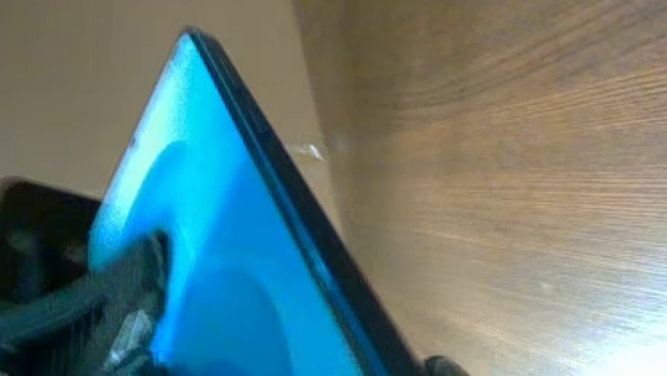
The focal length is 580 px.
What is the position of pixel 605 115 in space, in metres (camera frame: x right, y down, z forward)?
(0.134, -0.036, 0.295)

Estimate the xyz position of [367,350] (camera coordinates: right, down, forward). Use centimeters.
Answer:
(0.4, 1.8, 6.6)

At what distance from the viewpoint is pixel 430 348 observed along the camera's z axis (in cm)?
61.1

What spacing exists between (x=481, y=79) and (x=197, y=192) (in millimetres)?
319

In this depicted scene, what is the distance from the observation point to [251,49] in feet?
2.66

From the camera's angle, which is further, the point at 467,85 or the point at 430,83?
the point at 430,83

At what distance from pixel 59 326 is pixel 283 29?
0.73 m

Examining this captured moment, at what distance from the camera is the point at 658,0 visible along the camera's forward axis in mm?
249

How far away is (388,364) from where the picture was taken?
6.5cm

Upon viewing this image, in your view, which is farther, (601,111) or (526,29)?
(526,29)

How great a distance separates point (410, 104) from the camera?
0.52 metres

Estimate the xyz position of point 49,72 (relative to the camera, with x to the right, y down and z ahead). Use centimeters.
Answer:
(-38.1, -15.5, 74.8)

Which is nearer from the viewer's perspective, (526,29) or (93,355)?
(93,355)

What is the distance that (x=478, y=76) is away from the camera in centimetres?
39.8

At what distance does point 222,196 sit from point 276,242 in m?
0.02

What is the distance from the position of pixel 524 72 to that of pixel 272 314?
30.6 centimetres

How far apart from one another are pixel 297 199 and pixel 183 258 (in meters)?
0.04

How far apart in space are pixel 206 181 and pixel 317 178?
722 millimetres

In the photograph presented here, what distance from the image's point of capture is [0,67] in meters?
0.73

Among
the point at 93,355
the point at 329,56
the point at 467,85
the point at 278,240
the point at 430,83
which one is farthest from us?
the point at 329,56

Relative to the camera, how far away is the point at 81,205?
20.6 centimetres

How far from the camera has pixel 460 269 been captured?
49.6 centimetres

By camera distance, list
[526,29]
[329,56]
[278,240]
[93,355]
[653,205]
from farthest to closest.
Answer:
[329,56] → [526,29] → [653,205] → [93,355] → [278,240]
